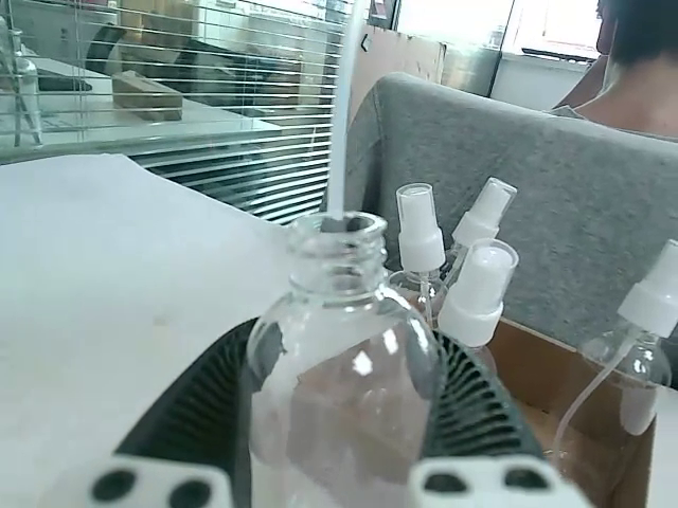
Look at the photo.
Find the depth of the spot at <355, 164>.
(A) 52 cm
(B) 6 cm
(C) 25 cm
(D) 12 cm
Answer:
(A) 52 cm
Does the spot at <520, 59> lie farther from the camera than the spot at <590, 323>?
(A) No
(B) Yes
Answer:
(B) Yes
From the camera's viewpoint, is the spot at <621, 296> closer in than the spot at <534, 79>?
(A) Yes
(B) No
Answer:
(A) Yes
